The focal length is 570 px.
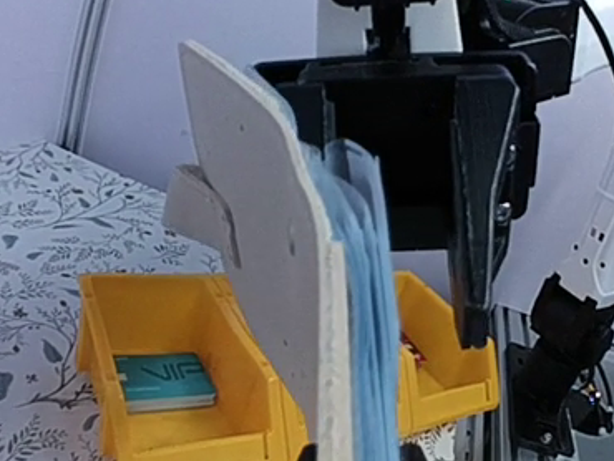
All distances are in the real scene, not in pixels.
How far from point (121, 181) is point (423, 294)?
1.545 feet

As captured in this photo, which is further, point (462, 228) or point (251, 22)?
point (251, 22)

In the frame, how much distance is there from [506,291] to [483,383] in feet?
1.03

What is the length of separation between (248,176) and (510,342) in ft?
2.17

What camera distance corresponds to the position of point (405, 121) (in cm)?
17.9

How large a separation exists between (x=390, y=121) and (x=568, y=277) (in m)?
0.41

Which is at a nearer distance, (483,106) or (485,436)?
(483,106)

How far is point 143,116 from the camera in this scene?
33.97 inches

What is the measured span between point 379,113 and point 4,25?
70.3 centimetres

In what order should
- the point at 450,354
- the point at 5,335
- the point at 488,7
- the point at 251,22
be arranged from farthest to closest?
1. the point at 251,22
2. the point at 450,354
3. the point at 5,335
4. the point at 488,7

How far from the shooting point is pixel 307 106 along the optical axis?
0.540 feet

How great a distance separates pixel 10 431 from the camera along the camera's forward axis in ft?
1.17

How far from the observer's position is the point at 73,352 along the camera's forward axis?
0.46 metres

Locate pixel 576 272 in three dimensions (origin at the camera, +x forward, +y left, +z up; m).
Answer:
(0.504, -0.259, -0.045)

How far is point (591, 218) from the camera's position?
1.609 ft

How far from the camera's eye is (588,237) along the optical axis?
492 millimetres

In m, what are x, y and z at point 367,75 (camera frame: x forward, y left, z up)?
(0.176, -0.019, 0.050)

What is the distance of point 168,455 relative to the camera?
13.34 inches

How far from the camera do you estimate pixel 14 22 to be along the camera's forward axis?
26.93 inches

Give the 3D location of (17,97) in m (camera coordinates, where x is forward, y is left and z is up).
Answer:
(0.757, 0.436, 0.189)

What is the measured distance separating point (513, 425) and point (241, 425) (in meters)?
0.28

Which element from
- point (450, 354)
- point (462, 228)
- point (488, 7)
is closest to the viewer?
point (462, 228)

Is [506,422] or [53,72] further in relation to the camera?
[53,72]
